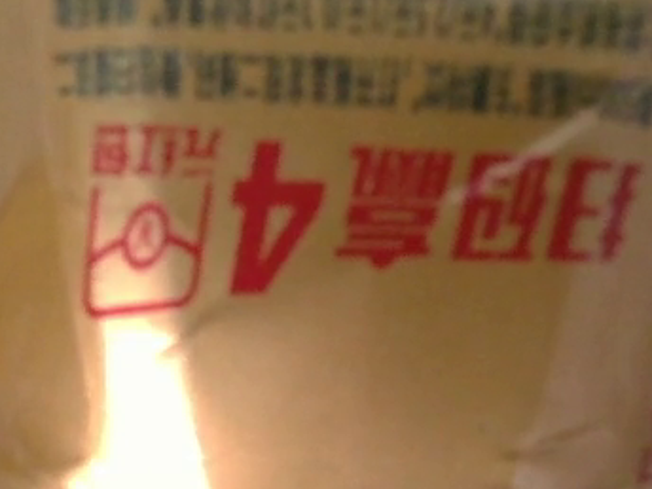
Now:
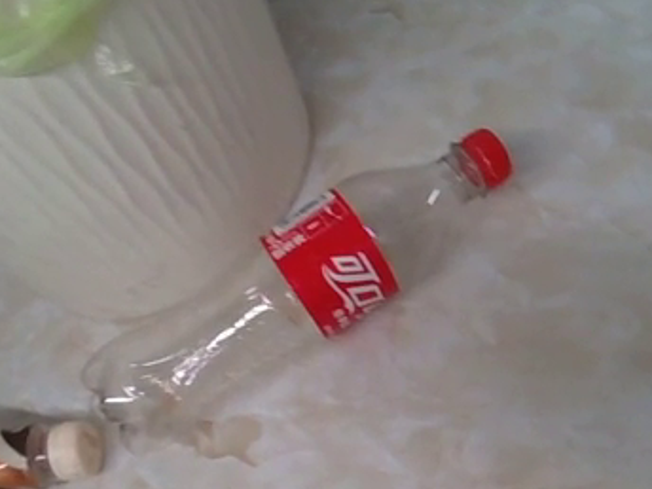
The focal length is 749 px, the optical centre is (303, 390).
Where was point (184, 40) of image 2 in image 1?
out of view
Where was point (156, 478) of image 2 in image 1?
out of view
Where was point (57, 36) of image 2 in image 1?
out of view
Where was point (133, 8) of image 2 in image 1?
out of view
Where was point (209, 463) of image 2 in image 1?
out of view
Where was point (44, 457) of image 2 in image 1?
out of view
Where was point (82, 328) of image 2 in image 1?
out of view
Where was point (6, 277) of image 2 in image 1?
out of view
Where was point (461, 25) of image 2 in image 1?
out of view
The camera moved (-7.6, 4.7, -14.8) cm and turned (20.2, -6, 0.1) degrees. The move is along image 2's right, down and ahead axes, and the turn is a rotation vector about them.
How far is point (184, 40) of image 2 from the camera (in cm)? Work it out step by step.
Match in image 1: out of view, so can't triangulate
Depth by eye ~ 33.7 cm
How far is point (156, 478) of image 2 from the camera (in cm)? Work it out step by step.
Match in image 1: out of view, so can't triangulate
Depth by eye ~ 40.7 cm
